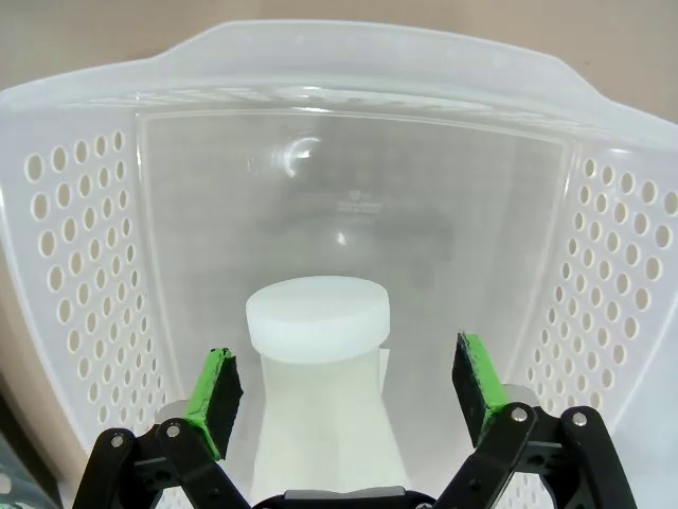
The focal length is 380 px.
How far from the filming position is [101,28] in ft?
0.376

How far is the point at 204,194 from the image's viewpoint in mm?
147

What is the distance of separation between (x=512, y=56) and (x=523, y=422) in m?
0.087

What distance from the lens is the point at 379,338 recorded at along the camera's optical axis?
4.97 inches

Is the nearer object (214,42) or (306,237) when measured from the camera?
(214,42)

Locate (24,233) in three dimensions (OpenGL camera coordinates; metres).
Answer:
(-0.091, 0.009, -0.084)

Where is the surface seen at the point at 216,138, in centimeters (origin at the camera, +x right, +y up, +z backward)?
(-4.8, 4.9, -13.8)

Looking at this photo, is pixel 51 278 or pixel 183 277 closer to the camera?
pixel 51 278

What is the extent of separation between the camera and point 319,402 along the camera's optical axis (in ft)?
0.409

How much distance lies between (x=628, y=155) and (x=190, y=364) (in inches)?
8.59

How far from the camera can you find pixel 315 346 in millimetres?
121

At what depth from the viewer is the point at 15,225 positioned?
79 mm

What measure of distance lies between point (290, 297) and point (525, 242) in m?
0.106

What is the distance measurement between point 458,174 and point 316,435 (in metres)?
0.113

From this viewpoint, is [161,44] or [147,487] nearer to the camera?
[147,487]

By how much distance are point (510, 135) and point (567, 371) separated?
105mm

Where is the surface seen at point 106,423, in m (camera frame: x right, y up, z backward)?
(-0.094, -0.064, -0.125)

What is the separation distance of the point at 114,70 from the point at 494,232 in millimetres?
150

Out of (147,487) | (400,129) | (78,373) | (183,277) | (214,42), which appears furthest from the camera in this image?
(183,277)

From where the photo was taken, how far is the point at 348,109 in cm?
13.5

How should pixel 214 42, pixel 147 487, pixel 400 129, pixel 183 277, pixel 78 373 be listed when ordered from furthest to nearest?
pixel 183 277, pixel 400 129, pixel 78 373, pixel 147 487, pixel 214 42

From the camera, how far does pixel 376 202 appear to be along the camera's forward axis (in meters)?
0.151

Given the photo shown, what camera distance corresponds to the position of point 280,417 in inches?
5.06
